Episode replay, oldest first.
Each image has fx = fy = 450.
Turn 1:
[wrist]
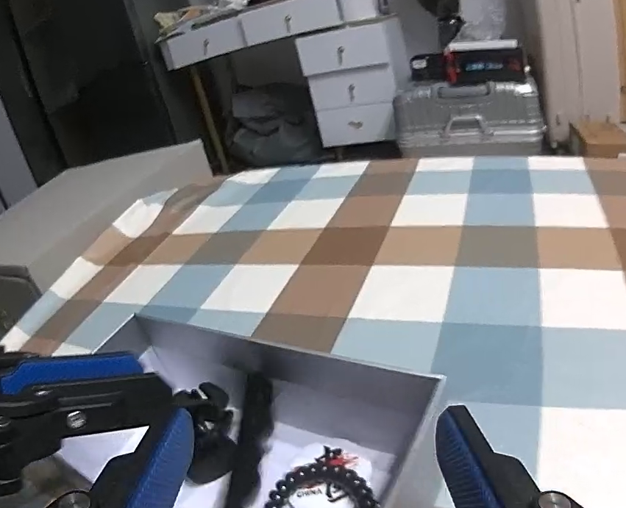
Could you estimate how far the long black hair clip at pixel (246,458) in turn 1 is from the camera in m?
About 0.21 metres
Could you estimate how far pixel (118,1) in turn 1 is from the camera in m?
About 1.64 metres
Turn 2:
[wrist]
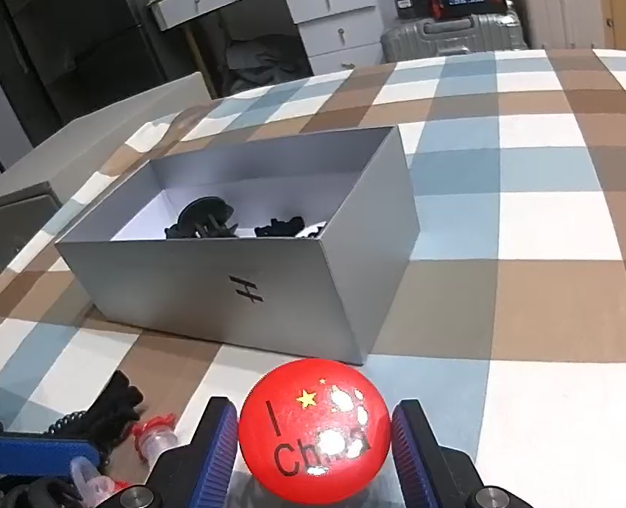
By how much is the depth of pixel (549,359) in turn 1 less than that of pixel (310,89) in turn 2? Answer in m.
0.33 metres
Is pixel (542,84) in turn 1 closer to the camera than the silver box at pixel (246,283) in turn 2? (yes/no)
No
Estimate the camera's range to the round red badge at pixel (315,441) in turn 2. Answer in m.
About 0.11 metres
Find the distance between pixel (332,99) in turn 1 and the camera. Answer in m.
About 1.68 metres
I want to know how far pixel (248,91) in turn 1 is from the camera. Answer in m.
About 1.99 metres
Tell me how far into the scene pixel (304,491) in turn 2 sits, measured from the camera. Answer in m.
About 0.11 metres
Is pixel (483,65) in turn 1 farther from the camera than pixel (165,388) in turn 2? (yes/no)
Yes
